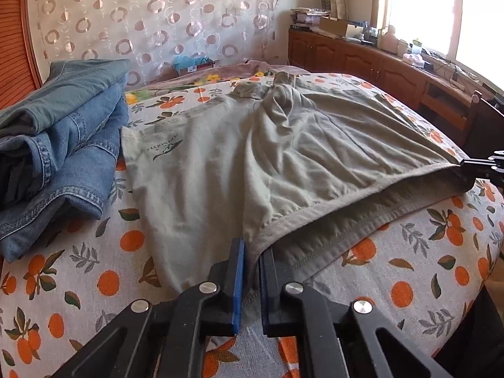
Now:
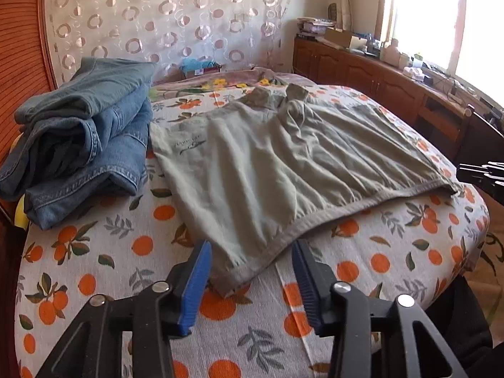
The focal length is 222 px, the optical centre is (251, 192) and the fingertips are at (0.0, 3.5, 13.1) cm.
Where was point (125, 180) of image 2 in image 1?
[84, 203]
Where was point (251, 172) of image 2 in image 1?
[232, 175]
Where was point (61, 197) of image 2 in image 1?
[21, 227]
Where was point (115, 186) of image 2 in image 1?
[76, 210]
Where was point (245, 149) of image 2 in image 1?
[227, 148]
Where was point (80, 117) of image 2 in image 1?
[27, 134]
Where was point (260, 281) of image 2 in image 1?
[250, 333]
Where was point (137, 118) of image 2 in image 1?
[108, 124]
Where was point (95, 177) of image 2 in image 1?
[51, 202]
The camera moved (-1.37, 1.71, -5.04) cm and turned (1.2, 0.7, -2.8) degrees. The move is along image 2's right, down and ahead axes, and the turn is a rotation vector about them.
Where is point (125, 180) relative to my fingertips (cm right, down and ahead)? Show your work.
Same point in image 1: (84, 203)
Lens distortion: too large to triangulate
Depth: about 19.1 cm
Right of the camera: about -12.3 cm
Down from the camera: about -1.2 cm
From the fingertips = (right, down, depth) - fingertips = (-12.3, -1.2, 19.1) - (0.0, 3.5, 13.1) = (-12.3, -4.7, 6.0) cm
Between the fingers? no
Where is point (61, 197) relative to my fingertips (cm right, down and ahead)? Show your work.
Same point in image 1: (21, 227)
Lens distortion: too large to triangulate
Depth: about 15.4 cm
Right of the camera: about -18.3 cm
Down from the camera: about 0.5 cm
From the fingertips = (right, down, depth) - fingertips = (-18.3, 0.5, 15.4) - (0.0, 3.5, 13.1) = (-18.3, -3.0, 2.3) cm
Between the fingers? no
